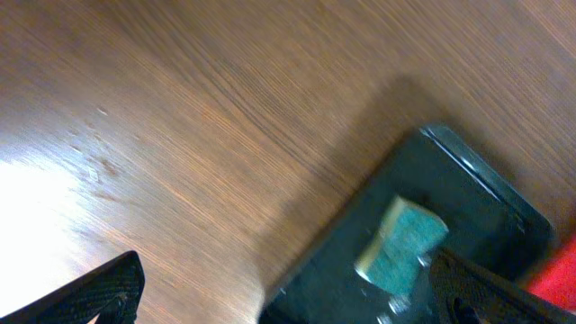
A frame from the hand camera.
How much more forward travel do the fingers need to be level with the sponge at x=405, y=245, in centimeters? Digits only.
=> 16.2
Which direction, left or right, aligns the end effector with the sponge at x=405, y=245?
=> right
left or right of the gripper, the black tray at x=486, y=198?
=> right
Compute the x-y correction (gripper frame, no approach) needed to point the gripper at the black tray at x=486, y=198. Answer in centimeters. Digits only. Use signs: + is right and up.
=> (21.7, -10.3)
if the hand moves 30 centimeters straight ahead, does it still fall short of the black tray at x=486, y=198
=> no
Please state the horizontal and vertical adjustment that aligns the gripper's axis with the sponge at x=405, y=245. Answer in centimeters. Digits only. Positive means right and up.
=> (12.0, -13.7)
